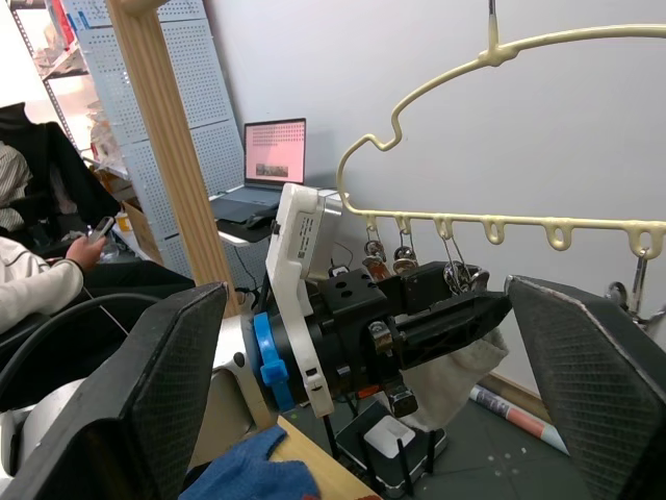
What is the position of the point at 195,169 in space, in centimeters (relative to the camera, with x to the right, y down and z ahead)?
(-16.9, -9.3, 49.3)

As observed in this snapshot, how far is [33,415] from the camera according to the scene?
19.2 cm

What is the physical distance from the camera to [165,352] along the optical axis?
0.071 m

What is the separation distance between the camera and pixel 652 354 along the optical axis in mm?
65

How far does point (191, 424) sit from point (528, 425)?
3.807 ft

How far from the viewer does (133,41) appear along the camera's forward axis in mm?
432

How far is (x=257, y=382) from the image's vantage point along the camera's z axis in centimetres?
19.7

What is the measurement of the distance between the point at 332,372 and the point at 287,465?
0.220 metres

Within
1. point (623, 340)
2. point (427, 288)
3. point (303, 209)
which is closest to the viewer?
point (623, 340)

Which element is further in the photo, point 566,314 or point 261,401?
point 261,401

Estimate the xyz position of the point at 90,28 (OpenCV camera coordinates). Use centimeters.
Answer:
(-80.3, -71.3, 131.9)

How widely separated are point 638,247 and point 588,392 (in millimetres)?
126

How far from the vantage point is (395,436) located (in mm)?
1017

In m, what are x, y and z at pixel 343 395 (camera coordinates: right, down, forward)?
(0.005, 0.077, 0.207)

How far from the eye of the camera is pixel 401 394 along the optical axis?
207mm

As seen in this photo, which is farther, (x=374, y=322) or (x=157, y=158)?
(x=157, y=158)

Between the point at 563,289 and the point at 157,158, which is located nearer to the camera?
the point at 563,289

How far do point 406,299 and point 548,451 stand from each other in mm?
988

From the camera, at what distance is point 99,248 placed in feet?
3.599

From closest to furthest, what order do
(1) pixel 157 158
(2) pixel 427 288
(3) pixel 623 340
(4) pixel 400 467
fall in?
1. (3) pixel 623 340
2. (2) pixel 427 288
3. (1) pixel 157 158
4. (4) pixel 400 467

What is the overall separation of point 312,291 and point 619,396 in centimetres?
16.0

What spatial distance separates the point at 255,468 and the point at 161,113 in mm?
385

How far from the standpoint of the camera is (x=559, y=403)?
84 millimetres
